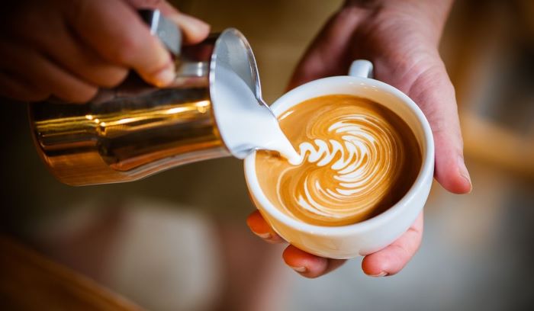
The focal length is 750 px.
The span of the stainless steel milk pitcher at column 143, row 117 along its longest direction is 11.8 cm.
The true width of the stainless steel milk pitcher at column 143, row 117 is 7.9 cm.
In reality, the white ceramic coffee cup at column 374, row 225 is 9.9 cm wide.
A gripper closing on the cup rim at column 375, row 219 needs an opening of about 10.1 cm.
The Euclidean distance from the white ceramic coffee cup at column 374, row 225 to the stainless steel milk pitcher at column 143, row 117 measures 13.1 cm.
